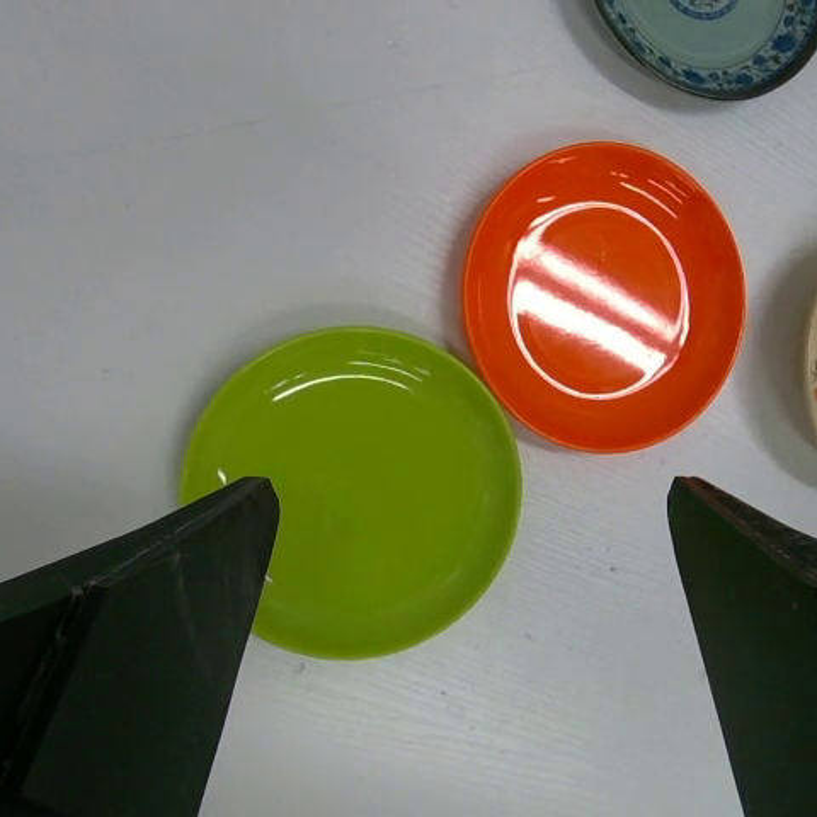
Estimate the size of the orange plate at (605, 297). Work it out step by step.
True size ≈ 15.0 cm
Edge pixels: (604, 143), (604, 451)
Size in pixels = 451 - 143 = 308 px
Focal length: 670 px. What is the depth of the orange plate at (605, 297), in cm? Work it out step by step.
Depth = focal length · true size / size in pixels = 670 · 15.0 / 308 = 32.6 cm
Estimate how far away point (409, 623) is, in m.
0.316
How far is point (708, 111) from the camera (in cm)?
34.9
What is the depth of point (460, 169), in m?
0.315
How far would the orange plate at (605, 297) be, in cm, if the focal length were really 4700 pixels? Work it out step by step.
Depth = focal length · true size / size in pixels = 4700 · 15.0 / 308 = 228.9 cm
